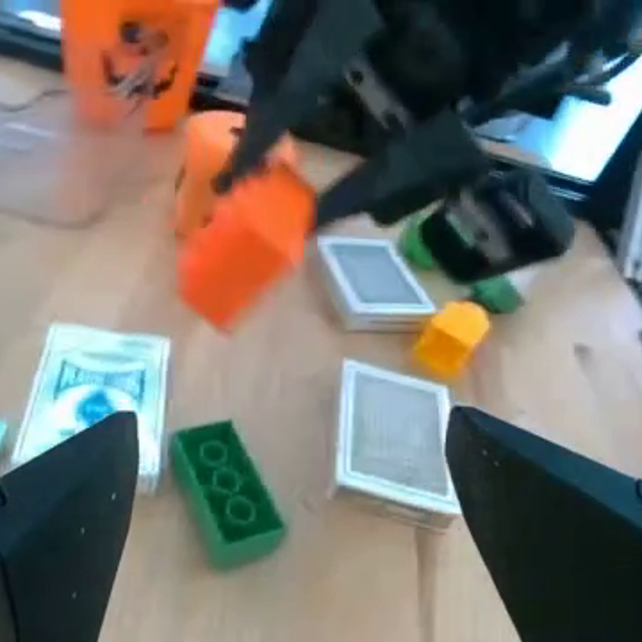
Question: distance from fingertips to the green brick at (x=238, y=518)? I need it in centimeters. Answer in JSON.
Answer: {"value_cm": 17}

